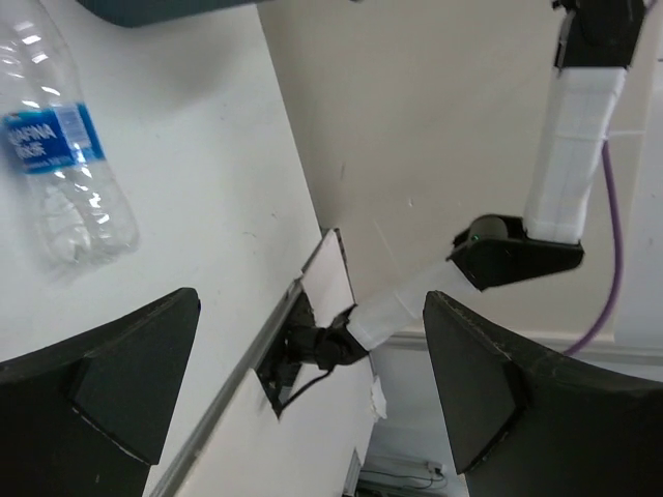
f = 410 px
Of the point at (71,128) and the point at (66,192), the point at (71,128) is higher.
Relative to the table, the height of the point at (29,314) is zero centimetres.
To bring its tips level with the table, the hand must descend twenty-seven centimetres.
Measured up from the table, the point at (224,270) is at zero centimetres.
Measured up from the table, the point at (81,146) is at six centimetres.
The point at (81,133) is six centimetres above the table.
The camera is thirty-four centimetres above the table.
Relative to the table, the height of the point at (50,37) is three centimetres.
